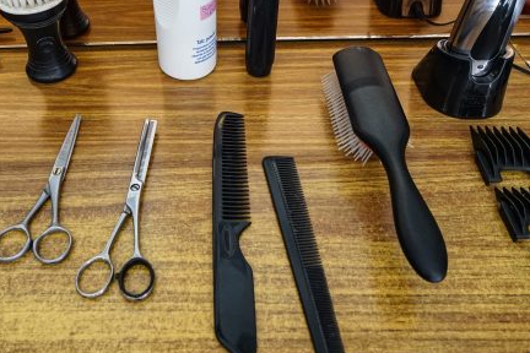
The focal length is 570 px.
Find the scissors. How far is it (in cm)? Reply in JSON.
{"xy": [124, 215], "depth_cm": 43.3}
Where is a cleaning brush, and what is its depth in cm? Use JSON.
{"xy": [389, 140], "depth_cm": 43.9}
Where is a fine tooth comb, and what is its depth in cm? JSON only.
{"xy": [227, 239], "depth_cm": 41.9}
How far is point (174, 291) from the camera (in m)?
0.396
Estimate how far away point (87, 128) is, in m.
0.514
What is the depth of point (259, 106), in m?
0.534
